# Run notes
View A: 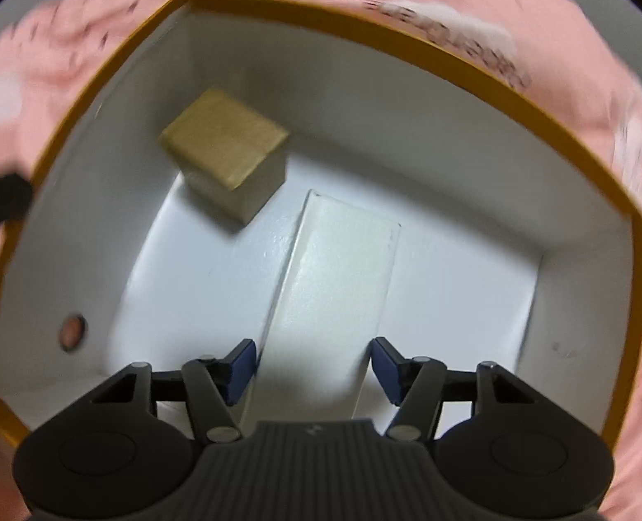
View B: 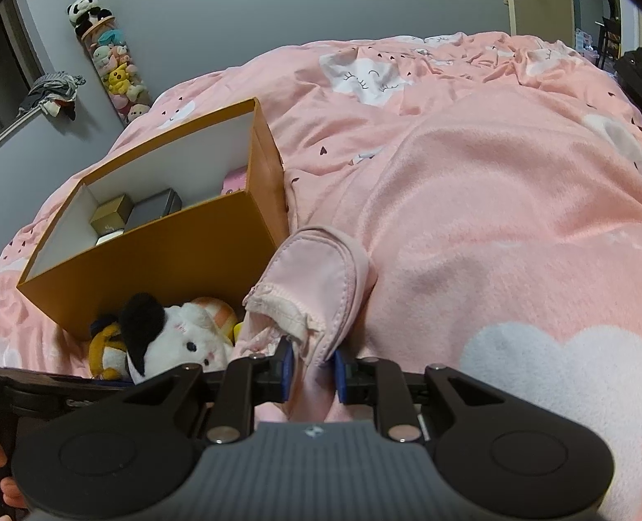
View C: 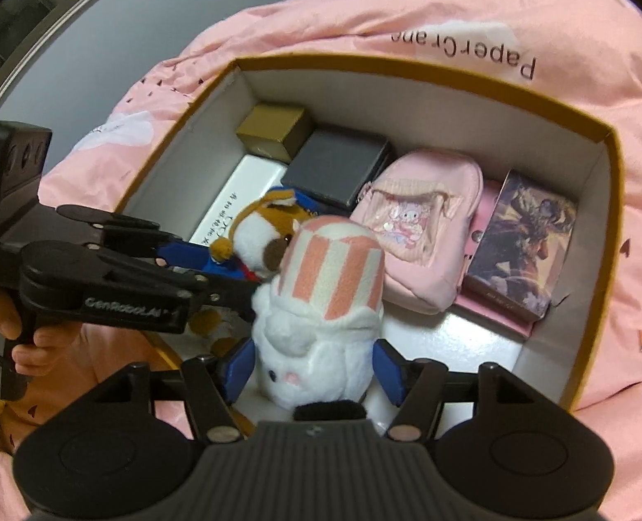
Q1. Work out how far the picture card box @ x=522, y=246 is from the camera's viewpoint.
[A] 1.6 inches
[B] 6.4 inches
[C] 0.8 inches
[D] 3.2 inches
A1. B

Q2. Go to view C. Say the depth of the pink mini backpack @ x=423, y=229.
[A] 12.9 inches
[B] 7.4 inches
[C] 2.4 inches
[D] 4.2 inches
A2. B

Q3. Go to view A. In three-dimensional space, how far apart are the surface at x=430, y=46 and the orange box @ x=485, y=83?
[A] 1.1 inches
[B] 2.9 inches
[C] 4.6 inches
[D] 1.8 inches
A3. A

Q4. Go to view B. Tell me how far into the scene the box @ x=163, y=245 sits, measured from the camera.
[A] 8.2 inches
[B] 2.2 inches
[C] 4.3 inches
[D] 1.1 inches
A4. A

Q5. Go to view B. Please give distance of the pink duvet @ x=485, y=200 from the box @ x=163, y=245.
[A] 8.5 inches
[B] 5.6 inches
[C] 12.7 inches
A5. A

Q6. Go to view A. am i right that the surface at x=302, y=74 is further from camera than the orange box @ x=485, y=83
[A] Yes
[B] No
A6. A

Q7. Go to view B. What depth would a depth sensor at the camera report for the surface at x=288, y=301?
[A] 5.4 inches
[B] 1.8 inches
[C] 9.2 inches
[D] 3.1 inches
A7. A

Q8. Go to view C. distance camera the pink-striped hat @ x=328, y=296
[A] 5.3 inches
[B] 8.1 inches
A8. A

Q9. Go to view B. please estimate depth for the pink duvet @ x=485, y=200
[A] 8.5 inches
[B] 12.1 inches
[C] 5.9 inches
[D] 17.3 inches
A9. C

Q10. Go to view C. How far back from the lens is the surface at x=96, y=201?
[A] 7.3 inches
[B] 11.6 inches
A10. B

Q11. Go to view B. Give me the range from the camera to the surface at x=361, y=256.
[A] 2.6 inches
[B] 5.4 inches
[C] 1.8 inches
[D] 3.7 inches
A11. B

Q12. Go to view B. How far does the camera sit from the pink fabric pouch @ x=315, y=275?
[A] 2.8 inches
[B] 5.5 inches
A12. B

